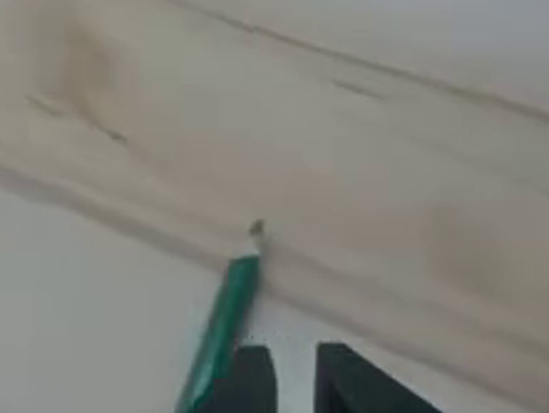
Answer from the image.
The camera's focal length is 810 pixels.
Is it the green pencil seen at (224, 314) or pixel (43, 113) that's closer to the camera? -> Going with the green pencil seen at (224, 314).
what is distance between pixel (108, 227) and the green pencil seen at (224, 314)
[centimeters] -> Around 4.0 centimeters, point to point.
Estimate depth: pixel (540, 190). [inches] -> It's roughly 7.5 inches from the lens.
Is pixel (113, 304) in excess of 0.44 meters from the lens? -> no
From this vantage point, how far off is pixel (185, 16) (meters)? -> That's 0.234 meters.
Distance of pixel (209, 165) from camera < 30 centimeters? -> yes
